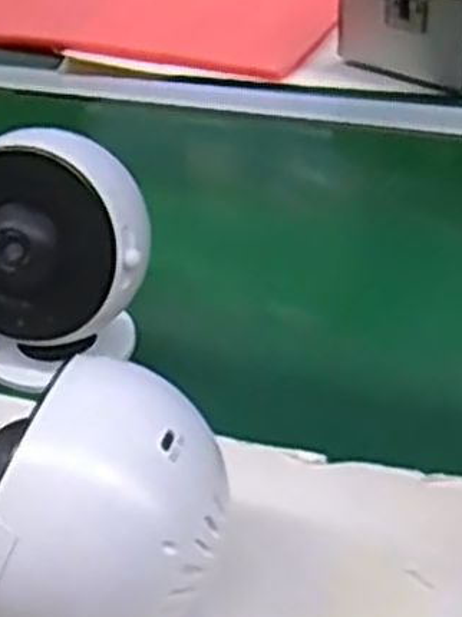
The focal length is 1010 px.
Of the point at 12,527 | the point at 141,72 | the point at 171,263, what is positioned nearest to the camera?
the point at 12,527

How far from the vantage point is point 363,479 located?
45.8 centimetres

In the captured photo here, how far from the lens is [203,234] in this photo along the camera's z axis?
4.405ft

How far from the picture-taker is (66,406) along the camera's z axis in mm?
328

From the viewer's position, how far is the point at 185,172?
1.297 meters

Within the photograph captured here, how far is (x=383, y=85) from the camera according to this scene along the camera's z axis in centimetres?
83.2

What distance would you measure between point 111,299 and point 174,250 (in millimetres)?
849

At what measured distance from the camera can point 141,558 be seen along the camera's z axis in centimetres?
32.2

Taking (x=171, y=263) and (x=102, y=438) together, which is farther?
(x=171, y=263)

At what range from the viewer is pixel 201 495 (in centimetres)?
33.5

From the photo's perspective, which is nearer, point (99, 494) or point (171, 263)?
point (99, 494)

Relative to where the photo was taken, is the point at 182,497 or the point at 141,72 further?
the point at 141,72

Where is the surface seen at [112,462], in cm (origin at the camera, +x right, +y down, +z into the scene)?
(-3.9, 5.0, 32.4)

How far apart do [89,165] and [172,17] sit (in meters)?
0.697

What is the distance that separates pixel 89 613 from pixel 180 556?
37mm

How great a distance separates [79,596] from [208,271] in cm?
105.4

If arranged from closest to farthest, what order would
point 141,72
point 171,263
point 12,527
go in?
point 12,527
point 141,72
point 171,263

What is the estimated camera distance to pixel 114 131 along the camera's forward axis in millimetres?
1265

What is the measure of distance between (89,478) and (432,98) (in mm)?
566

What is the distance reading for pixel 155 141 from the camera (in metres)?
1.272

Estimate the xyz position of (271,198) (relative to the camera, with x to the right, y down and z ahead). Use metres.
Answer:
(0.052, -0.141, 1.336)

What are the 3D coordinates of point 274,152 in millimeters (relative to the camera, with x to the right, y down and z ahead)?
(54, -195, 1309)
